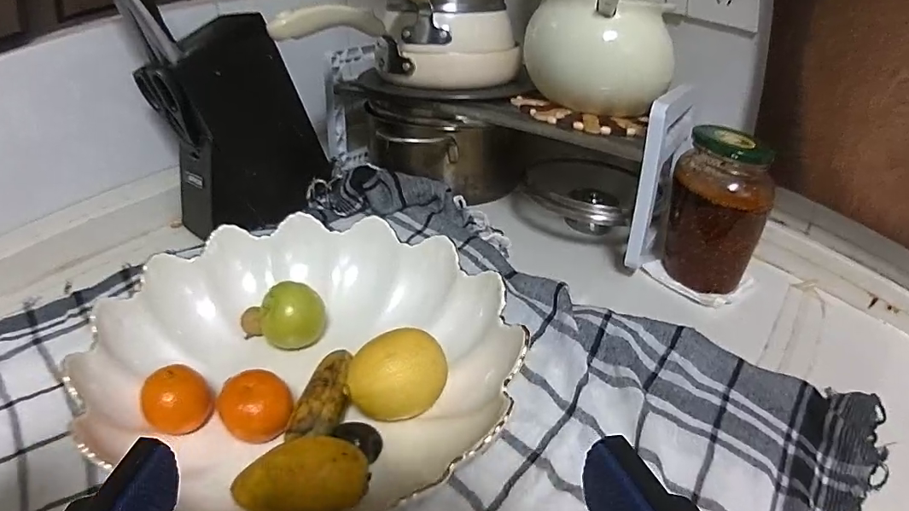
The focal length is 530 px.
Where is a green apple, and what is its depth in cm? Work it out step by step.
Location: (293, 315)
Edge pixels: (265, 342), (316, 292)
Size in the image = √((316 - 265)² + (342 - 292)²) = 71 px
Real size ≈ 5.1 cm
Depth = focal length × real size / size in the image = 530 × 5.1 / 71 = 38.1 cm
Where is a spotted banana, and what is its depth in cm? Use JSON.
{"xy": [318, 396], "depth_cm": 30.8}
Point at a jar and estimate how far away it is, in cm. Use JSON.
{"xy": [719, 211], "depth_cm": 38.5}
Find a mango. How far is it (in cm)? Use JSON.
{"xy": [300, 479], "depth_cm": 22.4}
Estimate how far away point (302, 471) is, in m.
0.225
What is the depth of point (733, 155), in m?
0.362
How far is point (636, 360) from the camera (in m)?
0.357
